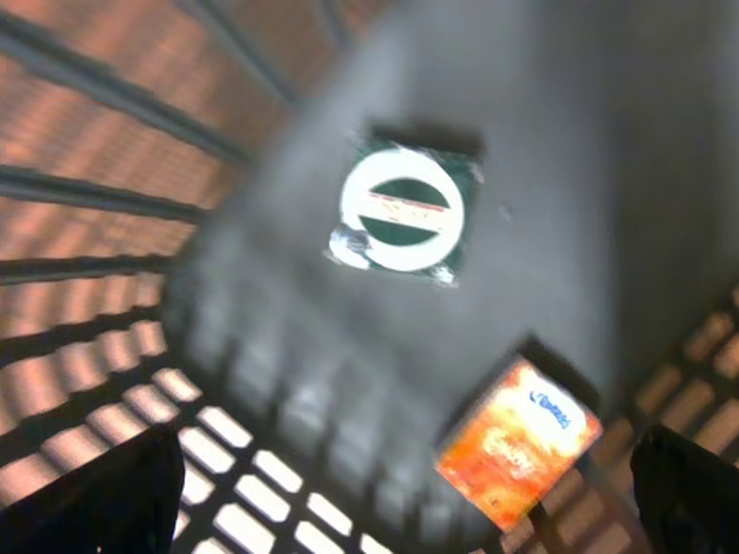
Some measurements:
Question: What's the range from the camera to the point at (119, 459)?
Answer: Approximately 8.0 cm.

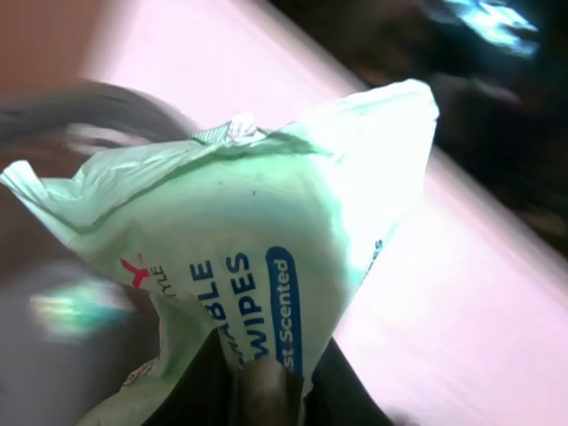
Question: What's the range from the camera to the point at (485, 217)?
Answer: Approximately 51.7 cm.

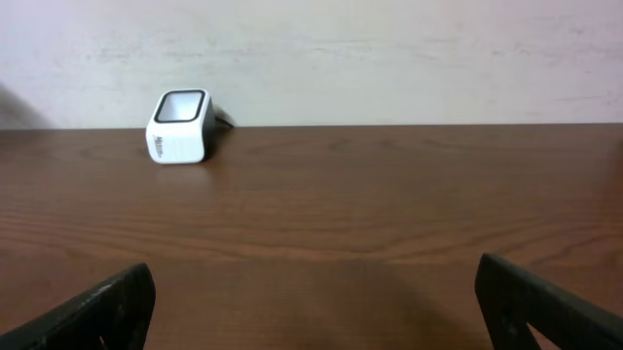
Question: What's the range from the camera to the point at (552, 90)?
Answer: Approximately 54.8 cm.

